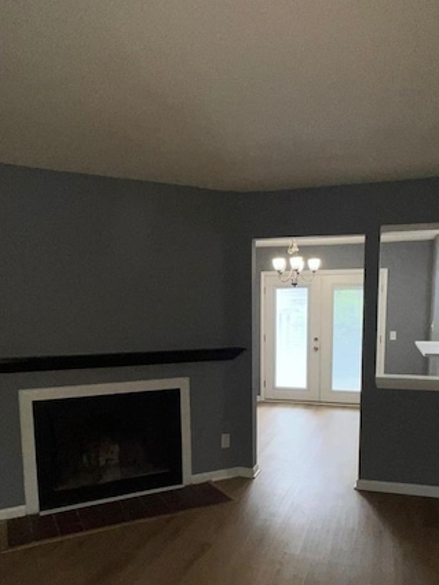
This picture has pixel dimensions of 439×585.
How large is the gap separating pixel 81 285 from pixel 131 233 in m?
0.56

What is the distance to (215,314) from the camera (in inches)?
156

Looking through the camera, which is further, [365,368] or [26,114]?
[365,368]

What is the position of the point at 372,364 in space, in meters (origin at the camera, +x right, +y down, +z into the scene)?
(1.25, 0.61, 3.62)

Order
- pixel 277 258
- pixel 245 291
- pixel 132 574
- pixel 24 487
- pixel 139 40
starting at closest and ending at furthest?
pixel 139 40, pixel 132 574, pixel 24 487, pixel 245 291, pixel 277 258

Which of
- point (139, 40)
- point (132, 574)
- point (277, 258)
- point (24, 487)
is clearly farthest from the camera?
point (277, 258)

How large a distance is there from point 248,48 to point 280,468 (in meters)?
3.50

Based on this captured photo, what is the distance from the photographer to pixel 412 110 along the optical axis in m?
2.35

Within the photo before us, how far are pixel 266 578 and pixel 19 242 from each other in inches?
107

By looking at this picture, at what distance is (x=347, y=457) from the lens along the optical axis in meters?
4.42

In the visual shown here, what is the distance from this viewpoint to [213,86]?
214cm

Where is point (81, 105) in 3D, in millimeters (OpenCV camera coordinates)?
(-633, -832, 2398)

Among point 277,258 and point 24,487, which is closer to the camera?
point 24,487

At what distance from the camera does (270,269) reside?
7.27 meters

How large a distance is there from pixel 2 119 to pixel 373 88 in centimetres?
182

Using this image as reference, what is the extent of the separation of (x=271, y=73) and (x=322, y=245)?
17.3 ft

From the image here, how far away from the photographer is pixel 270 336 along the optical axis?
741 centimetres

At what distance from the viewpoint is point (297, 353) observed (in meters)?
7.26

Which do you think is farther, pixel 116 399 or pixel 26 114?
pixel 116 399

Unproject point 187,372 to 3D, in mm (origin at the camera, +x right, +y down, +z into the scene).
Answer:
(-256, 708, 3820)

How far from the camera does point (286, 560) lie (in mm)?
2496

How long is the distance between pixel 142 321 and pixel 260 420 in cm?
307

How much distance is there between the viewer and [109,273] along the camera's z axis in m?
3.62
